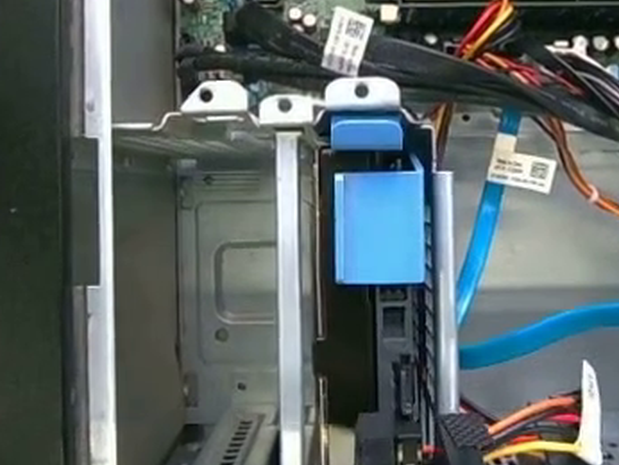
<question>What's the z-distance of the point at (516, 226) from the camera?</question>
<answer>31.7 centimetres</answer>
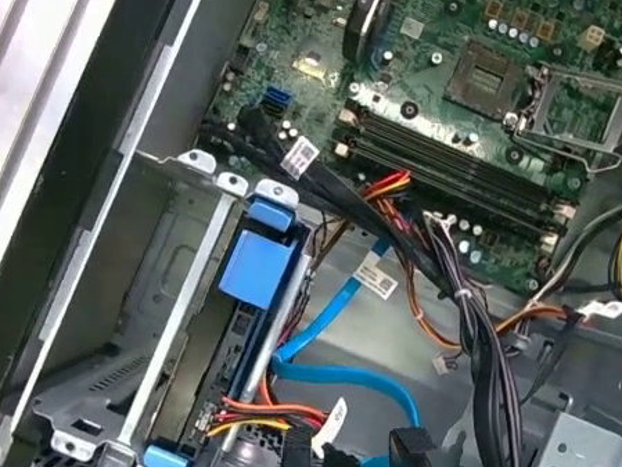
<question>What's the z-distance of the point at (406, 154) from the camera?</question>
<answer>35.1 centimetres</answer>
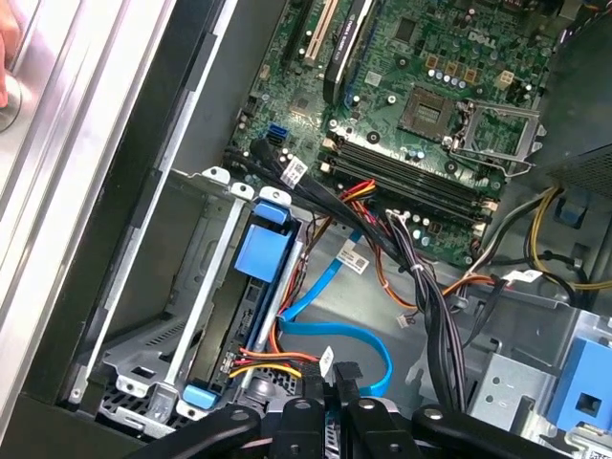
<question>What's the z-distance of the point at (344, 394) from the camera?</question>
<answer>12.8 centimetres</answer>
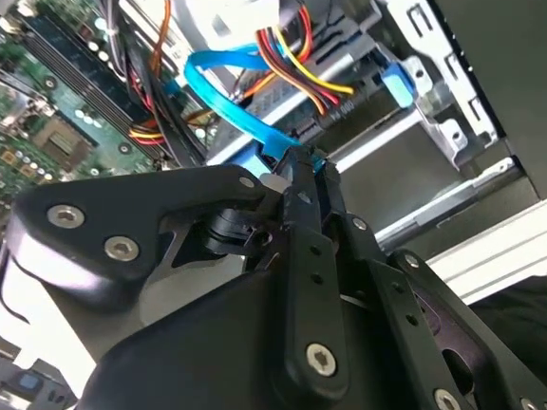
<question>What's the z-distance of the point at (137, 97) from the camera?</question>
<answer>25.9 centimetres</answer>
